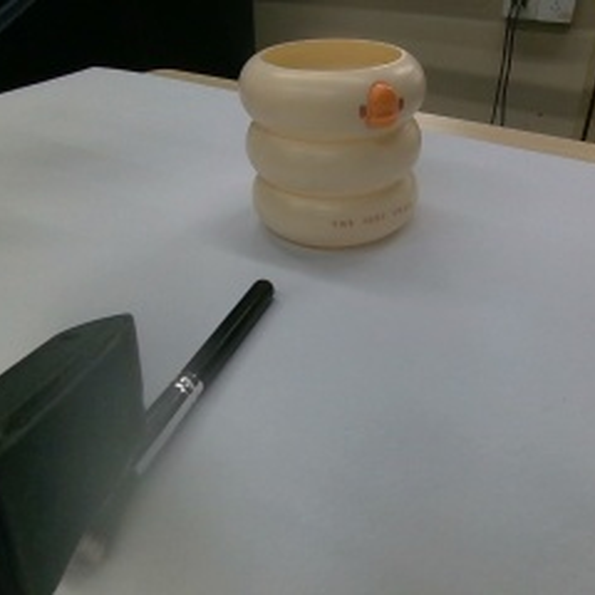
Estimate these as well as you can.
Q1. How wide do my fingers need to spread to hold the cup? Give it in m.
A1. 0.097 m

